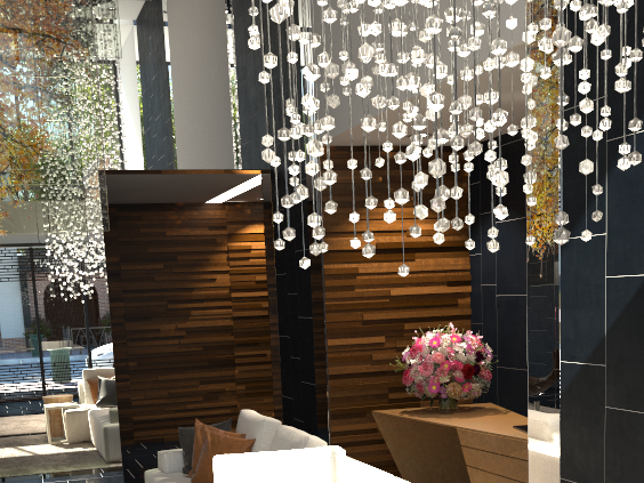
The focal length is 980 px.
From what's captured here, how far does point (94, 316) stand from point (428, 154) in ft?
18.8

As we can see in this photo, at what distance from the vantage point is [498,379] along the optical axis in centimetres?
786

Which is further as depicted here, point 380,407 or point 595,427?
point 380,407

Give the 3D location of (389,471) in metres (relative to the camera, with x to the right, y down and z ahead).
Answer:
(0.57, 1.88, 8.02)

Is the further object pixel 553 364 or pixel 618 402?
pixel 553 364

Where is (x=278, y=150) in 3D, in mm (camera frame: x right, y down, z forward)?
(-384, -768, 9045)

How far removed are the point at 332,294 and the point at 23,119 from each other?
2659 mm

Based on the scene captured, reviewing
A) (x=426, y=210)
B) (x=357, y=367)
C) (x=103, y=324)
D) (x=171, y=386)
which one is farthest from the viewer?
(x=171, y=386)

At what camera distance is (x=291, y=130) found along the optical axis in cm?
311

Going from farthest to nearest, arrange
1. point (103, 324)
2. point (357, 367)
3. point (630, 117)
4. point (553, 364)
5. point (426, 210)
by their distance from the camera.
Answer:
point (103, 324)
point (357, 367)
point (553, 364)
point (630, 117)
point (426, 210)

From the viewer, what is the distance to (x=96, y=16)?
8.93 meters

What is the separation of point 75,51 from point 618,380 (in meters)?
5.26

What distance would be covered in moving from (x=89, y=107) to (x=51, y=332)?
197 cm

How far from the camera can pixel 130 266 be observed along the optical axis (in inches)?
462

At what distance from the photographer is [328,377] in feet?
26.0

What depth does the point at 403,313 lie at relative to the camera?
814 cm

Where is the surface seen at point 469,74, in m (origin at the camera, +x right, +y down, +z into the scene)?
(0.48, -0.52, 3.37)

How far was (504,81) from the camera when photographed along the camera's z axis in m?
5.92

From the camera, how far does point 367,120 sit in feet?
9.57

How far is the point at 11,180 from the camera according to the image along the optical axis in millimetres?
7707

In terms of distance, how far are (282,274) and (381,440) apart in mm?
1869

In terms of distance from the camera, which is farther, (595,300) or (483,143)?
(483,143)

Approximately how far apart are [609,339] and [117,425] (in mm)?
5544
